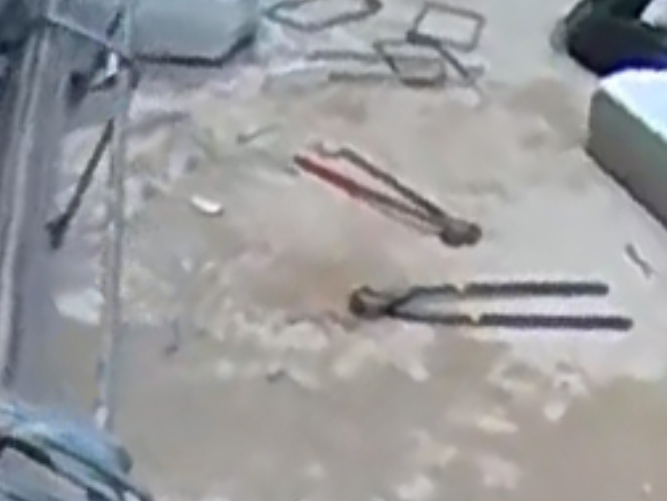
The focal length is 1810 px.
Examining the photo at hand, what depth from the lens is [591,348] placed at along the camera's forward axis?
1.307 m

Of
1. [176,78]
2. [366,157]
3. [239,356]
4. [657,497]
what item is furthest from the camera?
[176,78]

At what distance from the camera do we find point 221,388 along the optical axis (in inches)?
47.41

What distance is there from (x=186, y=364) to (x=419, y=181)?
0.385m

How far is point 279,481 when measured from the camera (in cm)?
112.4

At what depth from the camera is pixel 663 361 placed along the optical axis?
4.208ft

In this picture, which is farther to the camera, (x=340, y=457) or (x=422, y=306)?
(x=422, y=306)

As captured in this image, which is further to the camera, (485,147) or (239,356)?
(485,147)

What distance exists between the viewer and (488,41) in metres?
1.928

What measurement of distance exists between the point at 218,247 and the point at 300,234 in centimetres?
7.1

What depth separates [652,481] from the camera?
3.780 feet

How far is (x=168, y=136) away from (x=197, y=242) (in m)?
0.183

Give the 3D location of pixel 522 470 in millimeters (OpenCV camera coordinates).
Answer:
(120, 139, 1146)

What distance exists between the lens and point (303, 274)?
4.527 feet

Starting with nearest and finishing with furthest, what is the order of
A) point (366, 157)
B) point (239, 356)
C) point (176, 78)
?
point (239, 356)
point (366, 157)
point (176, 78)

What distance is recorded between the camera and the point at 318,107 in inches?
64.96

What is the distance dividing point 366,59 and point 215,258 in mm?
455

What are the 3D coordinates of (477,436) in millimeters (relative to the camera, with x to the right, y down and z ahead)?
(95, 122, 1192)

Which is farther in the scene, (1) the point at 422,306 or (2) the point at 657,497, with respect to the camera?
(1) the point at 422,306

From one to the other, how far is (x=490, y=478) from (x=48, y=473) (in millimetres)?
469

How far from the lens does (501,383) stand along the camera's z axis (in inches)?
49.77

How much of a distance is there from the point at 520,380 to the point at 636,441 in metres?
0.113

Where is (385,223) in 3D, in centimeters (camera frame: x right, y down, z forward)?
(4.2, -2.1, 146.8)
